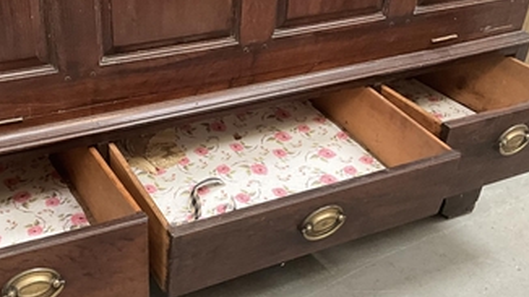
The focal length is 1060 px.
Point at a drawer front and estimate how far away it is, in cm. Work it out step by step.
Pixel: (286, 223)
Edges: (169, 268), (451, 177)
Span in pixels = √((451 - 169)² + (268 - 177)²) = 296 px
Physical span ≈ 43.9 cm
Depth = focal length × physical span / span in pixels = 1060 × 43.9 / 296 = 157.2 cm
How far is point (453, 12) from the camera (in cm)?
181.3
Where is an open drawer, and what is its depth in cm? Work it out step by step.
Pixel: (309, 208)
Edges: (153, 253), (448, 150)
Span in pixels = √((448 - 153)² + (253 - 150)²) = 312 px
Physical span ≈ 47.2 cm
Depth = focal length × physical span / span in pixels = 1060 × 47.2 / 312 = 160.4 cm
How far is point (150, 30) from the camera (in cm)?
155.0
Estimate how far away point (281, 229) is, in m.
1.57
